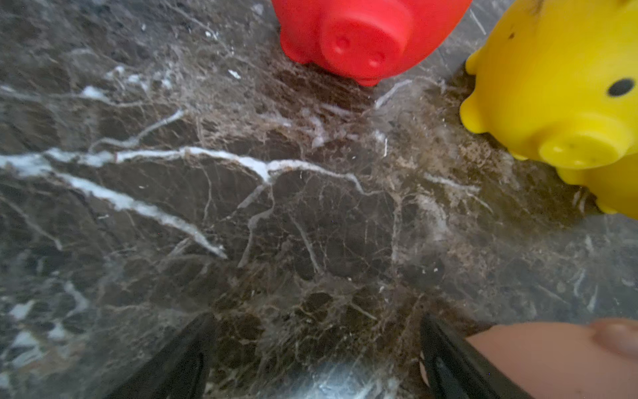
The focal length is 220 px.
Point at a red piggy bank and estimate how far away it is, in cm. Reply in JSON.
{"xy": [366, 39], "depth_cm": 9.0}
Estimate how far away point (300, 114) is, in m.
0.139
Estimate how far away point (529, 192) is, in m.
0.177
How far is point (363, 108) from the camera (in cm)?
15.2
